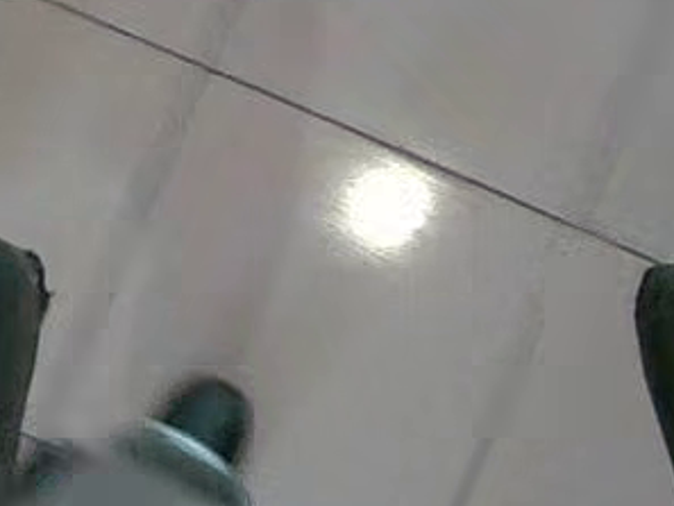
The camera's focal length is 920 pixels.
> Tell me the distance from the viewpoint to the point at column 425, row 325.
The camera is separated from the point at column 425, row 325 by 26.2 inches.
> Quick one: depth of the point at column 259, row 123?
The z-distance from the camera to the point at column 259, row 123 is 26.2 inches.
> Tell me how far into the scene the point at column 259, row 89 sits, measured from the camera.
The point at column 259, row 89 has a depth from the camera of 26.3 inches.
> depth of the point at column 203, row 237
In this image, the depth of the point at column 203, row 237 is roughly 25.9 inches.
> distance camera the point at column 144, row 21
Relative to the camera, the point at column 144, row 21 sits at a depth of 26.1 inches.
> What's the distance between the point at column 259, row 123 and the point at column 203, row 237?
The point at column 259, row 123 and the point at column 203, row 237 are 3.6 inches apart.
